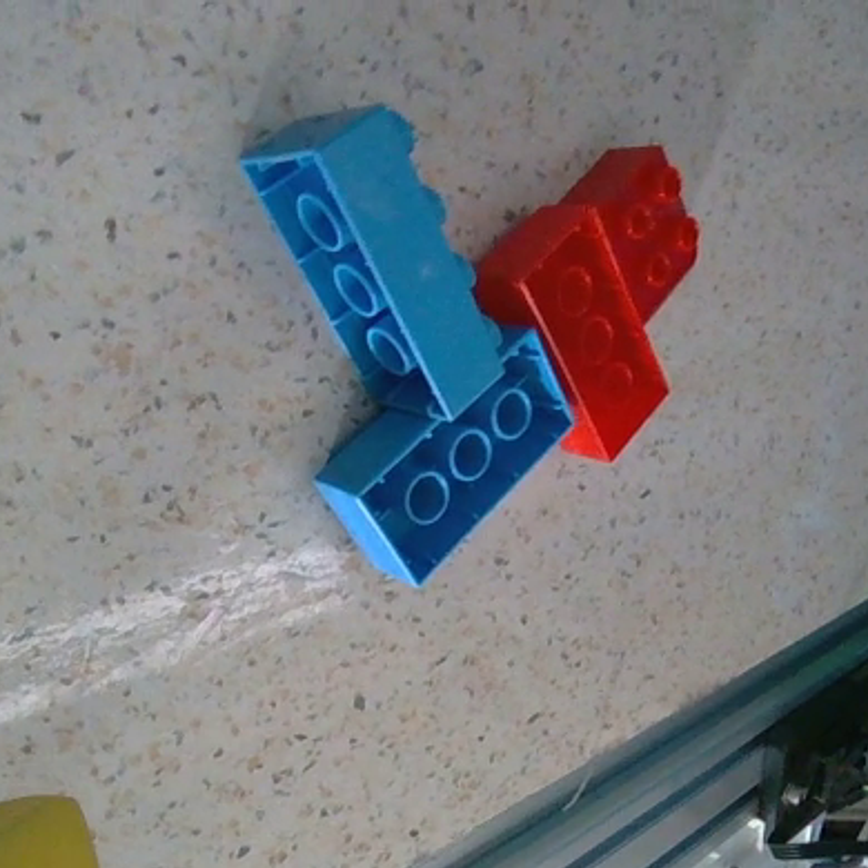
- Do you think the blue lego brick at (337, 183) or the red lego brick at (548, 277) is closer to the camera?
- the blue lego brick
